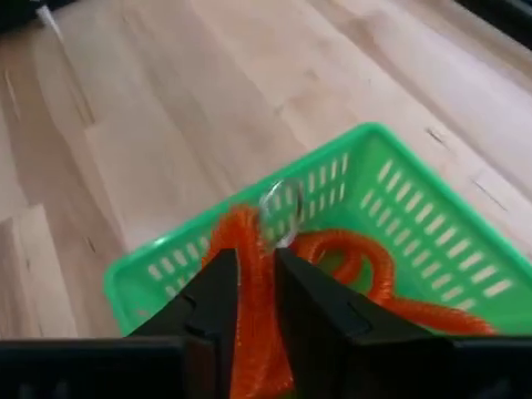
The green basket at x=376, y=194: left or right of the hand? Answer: Right.
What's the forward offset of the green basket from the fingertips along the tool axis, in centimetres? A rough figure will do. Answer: 9 centimetres.
